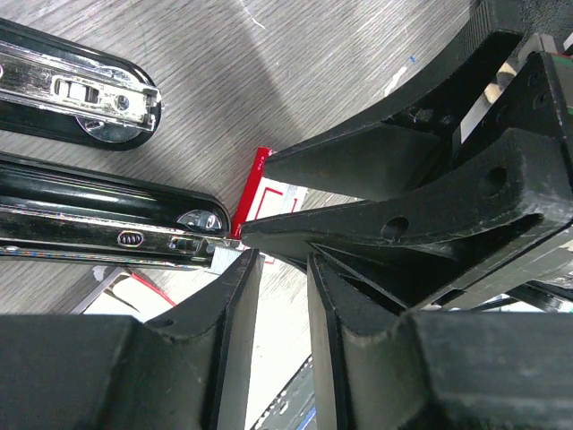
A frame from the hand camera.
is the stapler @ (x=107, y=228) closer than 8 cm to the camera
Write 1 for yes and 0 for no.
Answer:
0
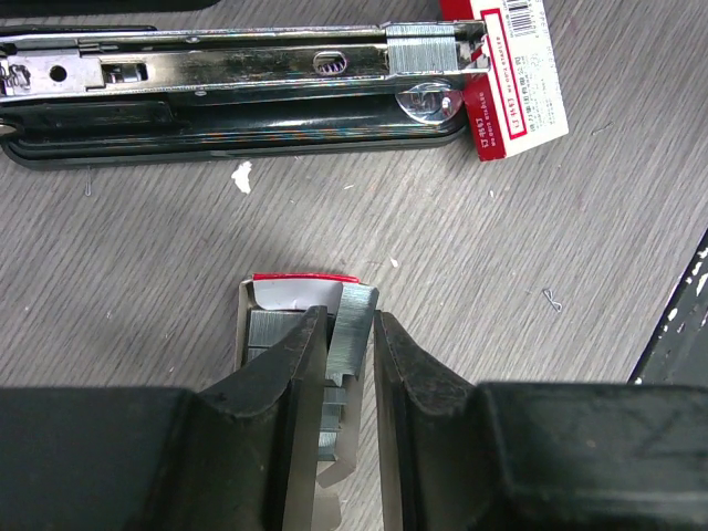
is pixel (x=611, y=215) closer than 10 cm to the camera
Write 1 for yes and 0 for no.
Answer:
0
